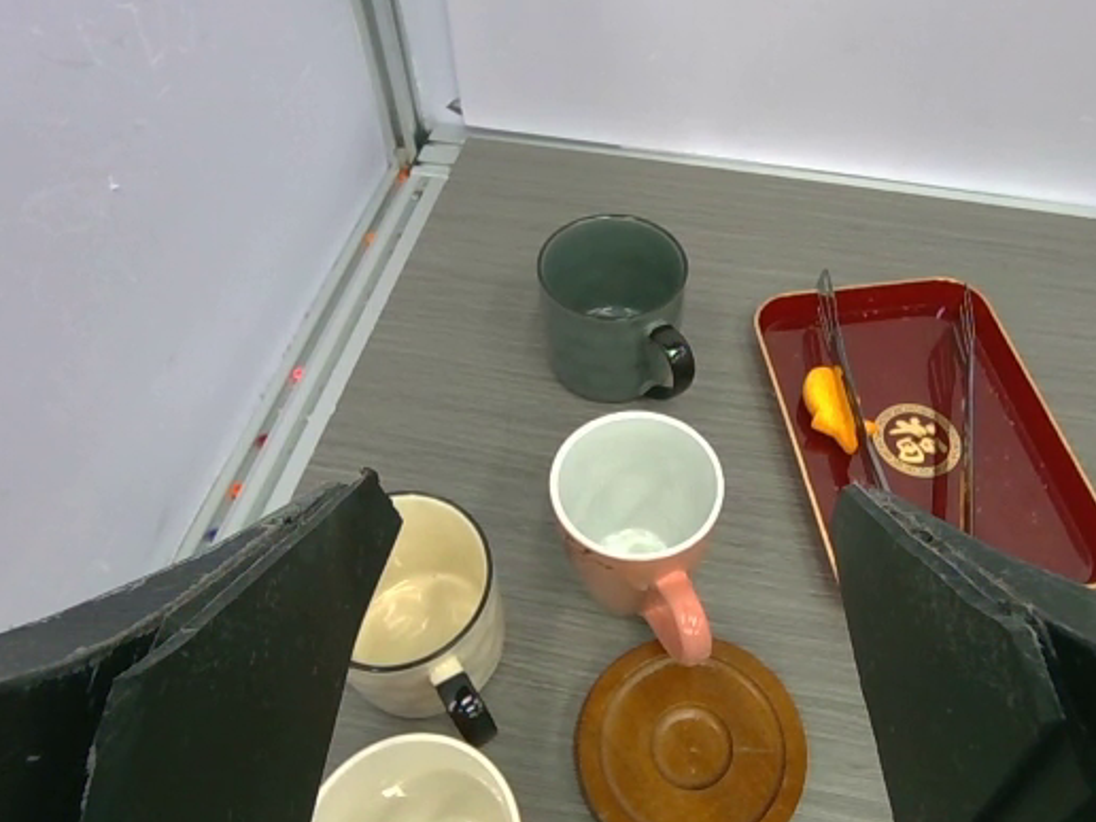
1. A pointer held at the black handle @ (466, 710) should indicate the pink mug @ (636, 478). Which way in the image does it aim horizontally, right or left?
right
2. If a scanner swept across the photo starting from its left edge, which would it reach first, the black handle @ (466, 710) or the pink mug @ (636, 478)?
the black handle
